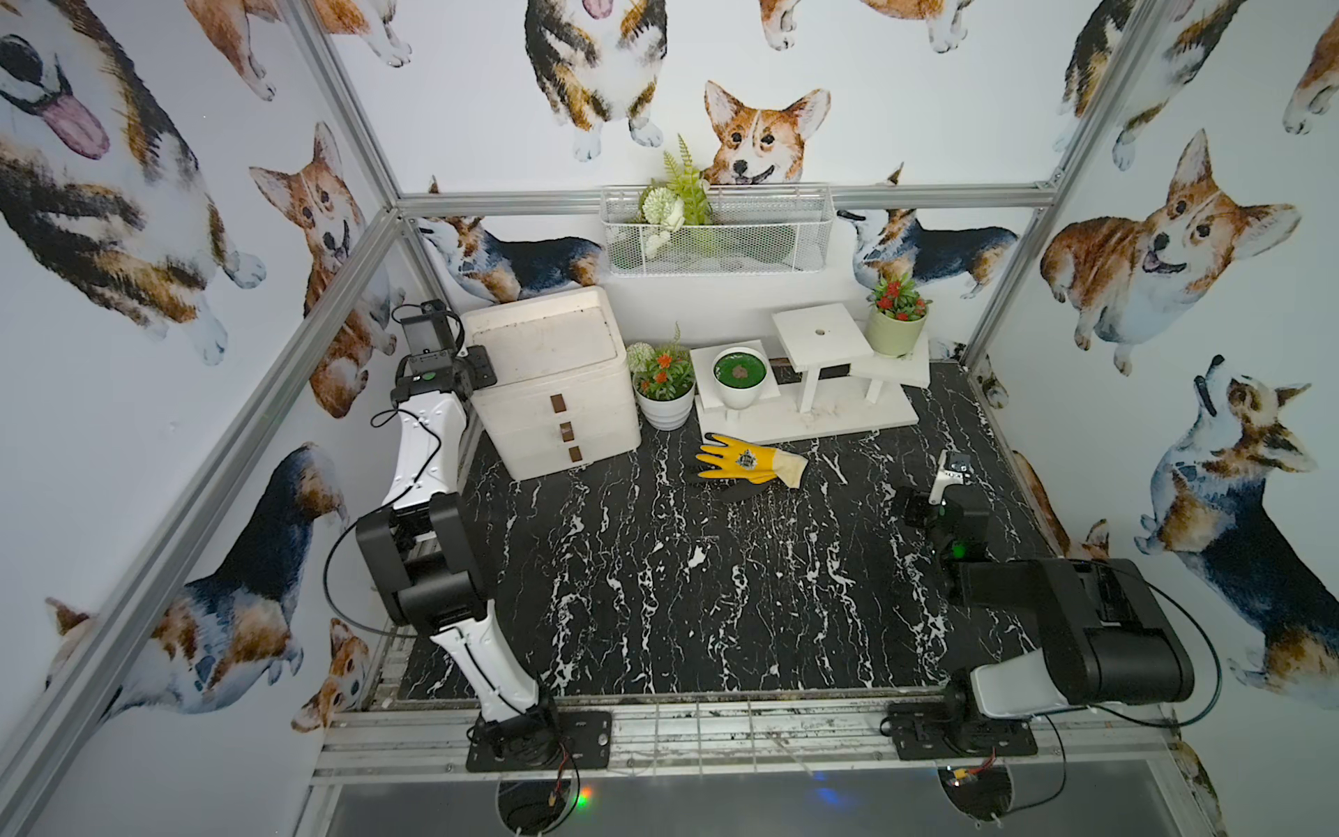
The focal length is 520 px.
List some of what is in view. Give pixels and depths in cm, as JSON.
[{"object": "green pot red flowers", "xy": [897, 313], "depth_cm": 97.3}, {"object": "white pot green moss", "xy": [740, 372], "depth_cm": 91.1}]
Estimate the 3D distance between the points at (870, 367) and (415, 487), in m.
0.81
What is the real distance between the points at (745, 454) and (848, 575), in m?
0.29
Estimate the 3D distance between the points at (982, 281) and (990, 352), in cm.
19.1
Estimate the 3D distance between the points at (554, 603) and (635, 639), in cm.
15.4
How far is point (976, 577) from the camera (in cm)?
66.4
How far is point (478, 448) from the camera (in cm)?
109.8
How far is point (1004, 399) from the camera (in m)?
1.16
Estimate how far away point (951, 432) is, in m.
1.12
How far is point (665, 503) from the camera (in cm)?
101.0
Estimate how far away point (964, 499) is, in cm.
73.3
